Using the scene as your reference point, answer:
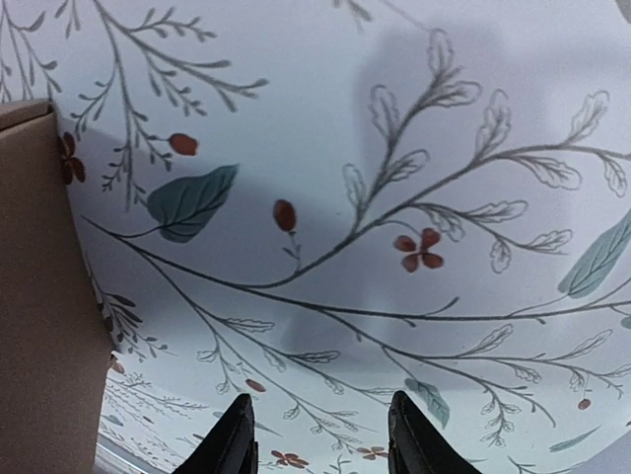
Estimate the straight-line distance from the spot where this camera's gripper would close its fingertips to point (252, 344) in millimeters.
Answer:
30

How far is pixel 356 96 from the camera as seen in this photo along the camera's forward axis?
2.51 inches

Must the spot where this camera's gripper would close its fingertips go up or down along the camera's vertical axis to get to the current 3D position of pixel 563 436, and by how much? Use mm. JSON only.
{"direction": "down", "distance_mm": 36}

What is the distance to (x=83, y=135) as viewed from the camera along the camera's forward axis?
8.1cm

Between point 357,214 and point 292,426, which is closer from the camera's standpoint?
point 357,214

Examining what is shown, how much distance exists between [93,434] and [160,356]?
0.175 feet

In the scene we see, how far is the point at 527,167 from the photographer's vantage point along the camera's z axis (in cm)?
6.2

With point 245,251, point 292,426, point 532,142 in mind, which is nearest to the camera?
point 532,142

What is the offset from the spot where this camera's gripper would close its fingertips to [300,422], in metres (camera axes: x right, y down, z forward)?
(-0.008, 0.023, 0.028)

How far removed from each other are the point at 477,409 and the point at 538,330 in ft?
0.133

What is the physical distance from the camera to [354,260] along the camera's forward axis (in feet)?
0.267

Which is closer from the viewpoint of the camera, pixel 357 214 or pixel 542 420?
pixel 357 214

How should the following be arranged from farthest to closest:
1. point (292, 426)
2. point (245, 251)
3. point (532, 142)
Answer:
1. point (292, 426)
2. point (245, 251)
3. point (532, 142)

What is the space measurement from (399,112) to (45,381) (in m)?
0.131

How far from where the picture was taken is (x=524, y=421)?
99mm

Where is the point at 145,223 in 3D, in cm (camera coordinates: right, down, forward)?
(-5.1, -0.3, 9.1)

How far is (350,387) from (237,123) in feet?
0.287

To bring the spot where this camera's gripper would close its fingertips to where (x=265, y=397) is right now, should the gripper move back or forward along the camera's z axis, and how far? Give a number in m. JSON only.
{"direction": "forward", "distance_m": 0.024}

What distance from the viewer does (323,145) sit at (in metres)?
0.070

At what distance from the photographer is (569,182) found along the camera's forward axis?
0.199ft

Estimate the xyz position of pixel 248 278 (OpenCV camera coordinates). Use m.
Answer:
(-0.019, 0.012, 0.091)

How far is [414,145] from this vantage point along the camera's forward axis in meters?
0.066

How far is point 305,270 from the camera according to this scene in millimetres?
86

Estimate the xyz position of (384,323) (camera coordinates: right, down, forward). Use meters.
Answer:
(0.018, 0.024, 0.089)

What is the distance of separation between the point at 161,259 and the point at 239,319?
0.030 meters

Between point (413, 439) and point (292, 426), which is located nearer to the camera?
point (413, 439)
